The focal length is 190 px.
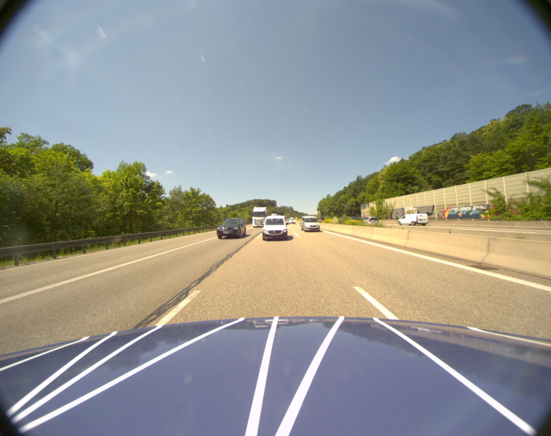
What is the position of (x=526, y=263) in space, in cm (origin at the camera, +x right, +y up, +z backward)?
(619, -107, -480)

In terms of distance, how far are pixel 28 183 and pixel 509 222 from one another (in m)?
42.0

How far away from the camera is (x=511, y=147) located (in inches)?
1158

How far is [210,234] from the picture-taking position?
70.4ft

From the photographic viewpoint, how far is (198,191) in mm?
36806

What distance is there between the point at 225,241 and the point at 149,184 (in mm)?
20327

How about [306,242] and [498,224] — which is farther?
[498,224]

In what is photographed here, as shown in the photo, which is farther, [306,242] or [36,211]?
[36,211]

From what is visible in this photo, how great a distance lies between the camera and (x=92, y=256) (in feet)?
31.3

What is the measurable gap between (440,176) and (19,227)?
77.2 meters

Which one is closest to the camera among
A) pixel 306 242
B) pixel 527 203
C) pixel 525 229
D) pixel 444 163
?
pixel 306 242

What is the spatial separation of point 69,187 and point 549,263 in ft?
84.8

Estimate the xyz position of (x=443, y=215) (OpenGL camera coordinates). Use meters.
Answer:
(26.68, 0.70, -30.97)

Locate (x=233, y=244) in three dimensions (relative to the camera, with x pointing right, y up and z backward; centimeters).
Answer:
(-292, -162, -1309)

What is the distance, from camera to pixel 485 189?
960 inches

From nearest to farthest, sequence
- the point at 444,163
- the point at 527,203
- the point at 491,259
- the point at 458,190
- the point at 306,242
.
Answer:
the point at 491,259 → the point at 306,242 → the point at 527,203 → the point at 458,190 → the point at 444,163

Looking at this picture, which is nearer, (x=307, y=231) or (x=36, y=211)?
(x=36, y=211)

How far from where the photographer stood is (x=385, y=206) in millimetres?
47693

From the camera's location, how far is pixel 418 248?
27.8 ft

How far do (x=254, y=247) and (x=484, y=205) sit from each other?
31041 millimetres

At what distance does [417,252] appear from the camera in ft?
27.4

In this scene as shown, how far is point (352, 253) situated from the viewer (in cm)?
897

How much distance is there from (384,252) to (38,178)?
27.8 m
